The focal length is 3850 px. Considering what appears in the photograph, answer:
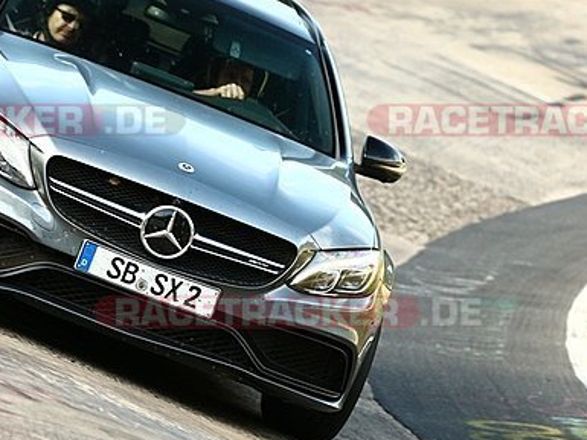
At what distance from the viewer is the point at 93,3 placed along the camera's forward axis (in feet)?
57.2

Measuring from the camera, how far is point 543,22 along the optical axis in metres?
40.8

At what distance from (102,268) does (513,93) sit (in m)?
21.1

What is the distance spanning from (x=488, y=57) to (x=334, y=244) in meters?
22.4

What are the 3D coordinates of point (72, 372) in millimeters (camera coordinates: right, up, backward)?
(-846, -583, -14737)

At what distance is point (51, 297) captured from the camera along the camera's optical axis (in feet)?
48.1

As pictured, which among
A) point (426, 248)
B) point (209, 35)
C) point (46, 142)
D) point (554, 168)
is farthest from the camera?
point (554, 168)

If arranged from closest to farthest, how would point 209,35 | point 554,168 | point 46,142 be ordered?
point 46,142, point 209,35, point 554,168

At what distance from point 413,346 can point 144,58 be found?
4554 mm

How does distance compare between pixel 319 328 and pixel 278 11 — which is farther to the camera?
pixel 278 11

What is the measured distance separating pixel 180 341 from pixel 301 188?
1.26 metres

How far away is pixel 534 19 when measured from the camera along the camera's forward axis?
4088 cm

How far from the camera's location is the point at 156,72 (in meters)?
17.0

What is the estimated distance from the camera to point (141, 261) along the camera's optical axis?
1457cm

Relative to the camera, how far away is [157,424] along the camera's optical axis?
1384 cm

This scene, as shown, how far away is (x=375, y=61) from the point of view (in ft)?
117

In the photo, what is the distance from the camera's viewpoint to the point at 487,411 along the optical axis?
61.4 feet

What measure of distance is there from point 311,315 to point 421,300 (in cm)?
837

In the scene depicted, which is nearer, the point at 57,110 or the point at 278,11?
the point at 57,110

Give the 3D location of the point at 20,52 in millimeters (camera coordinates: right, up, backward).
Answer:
(-1163, 715, -16396)

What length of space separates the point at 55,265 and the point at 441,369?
602cm

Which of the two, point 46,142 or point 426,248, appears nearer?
point 46,142

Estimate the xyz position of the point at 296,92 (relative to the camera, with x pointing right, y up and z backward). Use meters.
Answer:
(0.01, 0.59, -17.84)
